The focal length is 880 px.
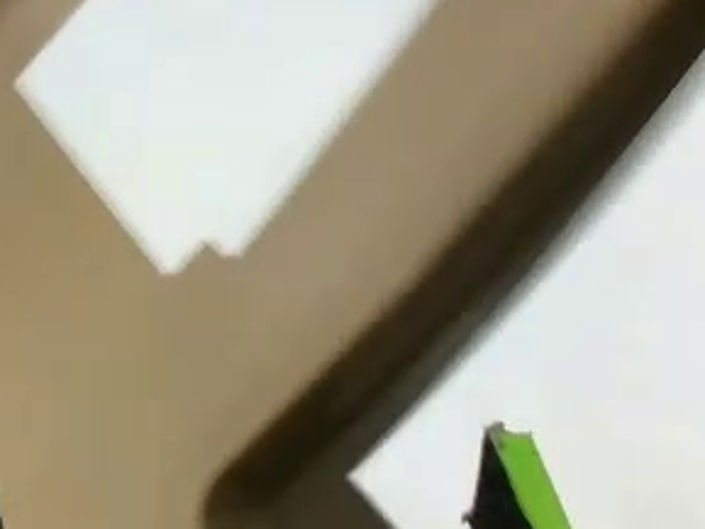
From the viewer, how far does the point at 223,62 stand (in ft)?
1.618

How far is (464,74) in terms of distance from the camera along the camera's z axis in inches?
16.99

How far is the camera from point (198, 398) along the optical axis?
1.429ft

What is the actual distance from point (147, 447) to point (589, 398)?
0.222m

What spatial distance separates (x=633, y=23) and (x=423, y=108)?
0.372ft

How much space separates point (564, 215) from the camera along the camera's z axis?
15.17 inches

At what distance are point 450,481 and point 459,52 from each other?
21.0 centimetres

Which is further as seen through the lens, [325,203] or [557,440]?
[325,203]

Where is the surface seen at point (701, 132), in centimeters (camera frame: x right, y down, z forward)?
(15.7, -5.5, 37.0)

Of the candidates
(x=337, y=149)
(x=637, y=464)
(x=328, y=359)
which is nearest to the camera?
(x=637, y=464)

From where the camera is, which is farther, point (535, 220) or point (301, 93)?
point (301, 93)

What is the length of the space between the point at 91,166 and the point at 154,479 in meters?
0.194

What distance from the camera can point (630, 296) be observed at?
36.4 centimetres

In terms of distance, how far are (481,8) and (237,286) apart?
190mm

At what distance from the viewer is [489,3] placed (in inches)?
17.19

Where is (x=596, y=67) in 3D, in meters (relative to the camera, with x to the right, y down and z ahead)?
(0.118, -0.092, 0.405)

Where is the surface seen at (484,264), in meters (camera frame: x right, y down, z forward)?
(0.058, 0.000, 0.387)

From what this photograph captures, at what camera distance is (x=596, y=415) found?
0.356m

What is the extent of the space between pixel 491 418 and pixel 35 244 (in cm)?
29.7

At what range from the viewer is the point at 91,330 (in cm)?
47.5

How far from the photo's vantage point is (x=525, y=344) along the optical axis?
1.234ft

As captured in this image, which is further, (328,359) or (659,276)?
(328,359)

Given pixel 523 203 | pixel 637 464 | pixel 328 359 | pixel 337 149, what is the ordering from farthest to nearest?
pixel 337 149, pixel 328 359, pixel 523 203, pixel 637 464
